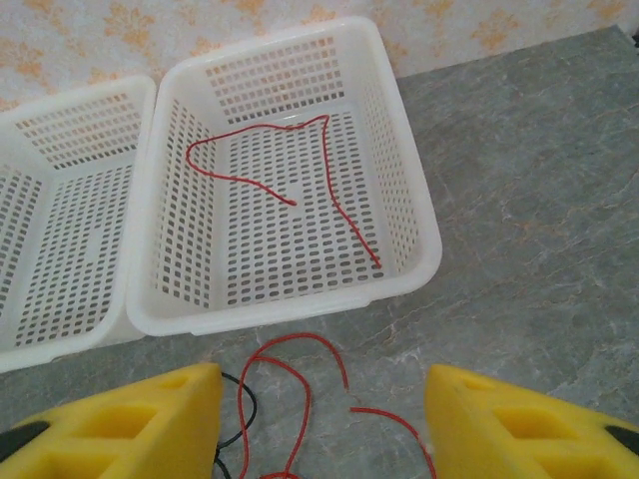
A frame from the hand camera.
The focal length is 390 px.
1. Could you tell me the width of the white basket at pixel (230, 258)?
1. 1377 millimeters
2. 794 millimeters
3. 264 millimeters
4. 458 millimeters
3
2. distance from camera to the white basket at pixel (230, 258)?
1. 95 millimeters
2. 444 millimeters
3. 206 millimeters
2
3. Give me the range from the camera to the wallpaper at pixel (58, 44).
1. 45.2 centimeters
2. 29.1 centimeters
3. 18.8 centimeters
1
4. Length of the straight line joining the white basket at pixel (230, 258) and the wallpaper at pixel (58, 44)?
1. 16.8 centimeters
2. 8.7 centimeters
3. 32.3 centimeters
3
